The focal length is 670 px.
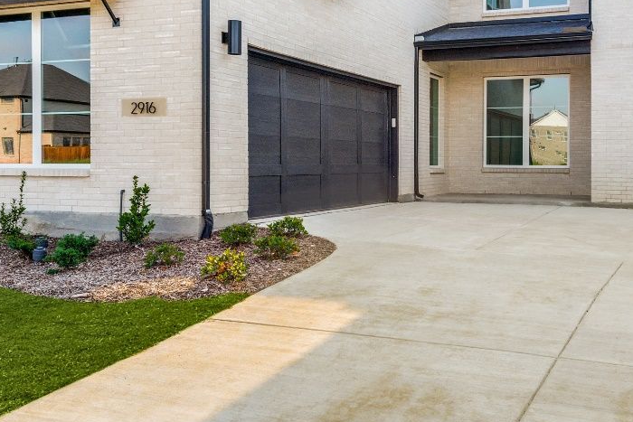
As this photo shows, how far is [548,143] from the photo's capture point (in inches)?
516

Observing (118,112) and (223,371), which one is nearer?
(223,371)

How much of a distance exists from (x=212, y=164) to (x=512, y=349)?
14.9 ft

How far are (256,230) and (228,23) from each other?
2471 mm

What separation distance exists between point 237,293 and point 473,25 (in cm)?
959

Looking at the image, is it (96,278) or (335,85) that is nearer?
(96,278)

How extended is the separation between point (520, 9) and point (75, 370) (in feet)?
38.6

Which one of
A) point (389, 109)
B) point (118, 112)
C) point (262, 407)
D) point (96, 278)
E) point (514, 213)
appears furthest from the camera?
point (389, 109)

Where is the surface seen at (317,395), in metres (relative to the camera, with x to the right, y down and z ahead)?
(0.02, 0.90, 3.43)

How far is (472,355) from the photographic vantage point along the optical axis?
12.6 feet

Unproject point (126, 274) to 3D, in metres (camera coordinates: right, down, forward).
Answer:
(-1.65, 0.54, 6.24)

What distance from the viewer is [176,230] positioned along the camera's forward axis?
24.9ft

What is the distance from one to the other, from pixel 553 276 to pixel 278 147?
4448mm

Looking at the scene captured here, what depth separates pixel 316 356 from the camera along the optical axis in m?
3.97

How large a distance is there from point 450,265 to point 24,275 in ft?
12.7

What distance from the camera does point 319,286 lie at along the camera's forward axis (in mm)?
5491

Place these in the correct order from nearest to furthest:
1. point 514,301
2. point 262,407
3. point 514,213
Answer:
1. point 262,407
2. point 514,301
3. point 514,213

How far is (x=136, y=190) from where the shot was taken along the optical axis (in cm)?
754

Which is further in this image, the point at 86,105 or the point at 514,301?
the point at 86,105

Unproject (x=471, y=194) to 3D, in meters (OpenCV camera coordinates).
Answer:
(3.18, -0.34, 13.45)

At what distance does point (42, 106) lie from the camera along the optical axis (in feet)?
27.7

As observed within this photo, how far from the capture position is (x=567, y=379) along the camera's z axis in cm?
341

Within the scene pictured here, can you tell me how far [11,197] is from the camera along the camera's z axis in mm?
8581
